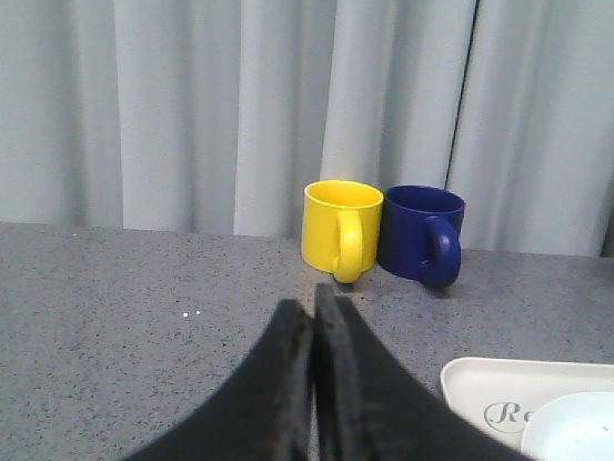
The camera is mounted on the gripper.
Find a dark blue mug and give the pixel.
(423, 234)

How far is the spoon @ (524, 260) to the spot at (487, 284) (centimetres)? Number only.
Not visible.

